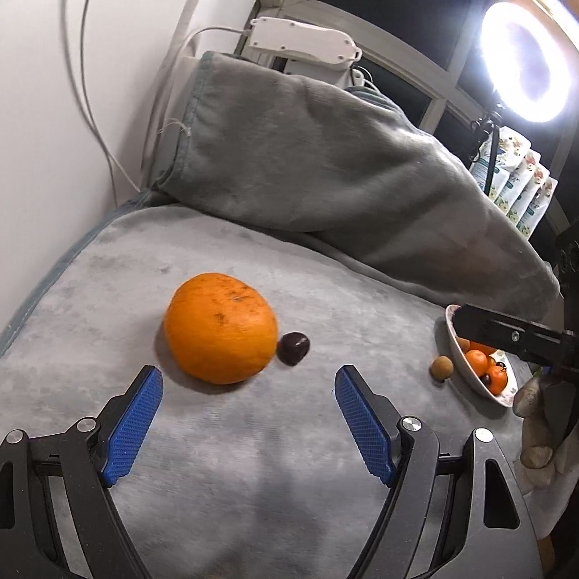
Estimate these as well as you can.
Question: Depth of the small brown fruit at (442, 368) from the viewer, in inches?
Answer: Roughly 9.1 in

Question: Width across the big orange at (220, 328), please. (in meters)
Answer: Roughly 0.069 m

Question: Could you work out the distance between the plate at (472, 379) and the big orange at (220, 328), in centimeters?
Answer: Roughly 29.4 cm

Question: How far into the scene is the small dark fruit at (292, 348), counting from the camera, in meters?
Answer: Roughly 0.198 m

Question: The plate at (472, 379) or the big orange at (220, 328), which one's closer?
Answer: The big orange

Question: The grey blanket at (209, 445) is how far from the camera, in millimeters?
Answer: Roughly 137 mm

